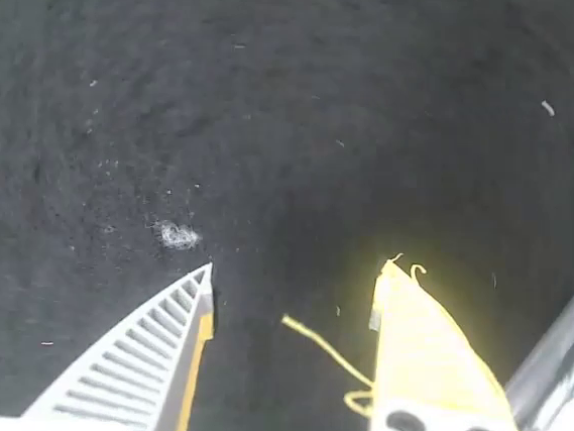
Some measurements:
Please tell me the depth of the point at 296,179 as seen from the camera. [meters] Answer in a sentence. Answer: The point at 296,179 has a depth from the camera of 0.165 meters.
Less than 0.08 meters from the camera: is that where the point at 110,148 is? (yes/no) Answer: no
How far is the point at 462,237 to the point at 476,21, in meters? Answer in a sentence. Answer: The Euclidean distance from the point at 462,237 to the point at 476,21 measures 0.079 meters.
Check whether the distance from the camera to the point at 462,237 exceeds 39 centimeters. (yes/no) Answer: no
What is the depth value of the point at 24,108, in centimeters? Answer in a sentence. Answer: The depth of the point at 24,108 is 15.5 centimeters.
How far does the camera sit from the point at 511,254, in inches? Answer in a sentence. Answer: The estimated depth of the point at 511,254 from the camera is 6.9 inches.
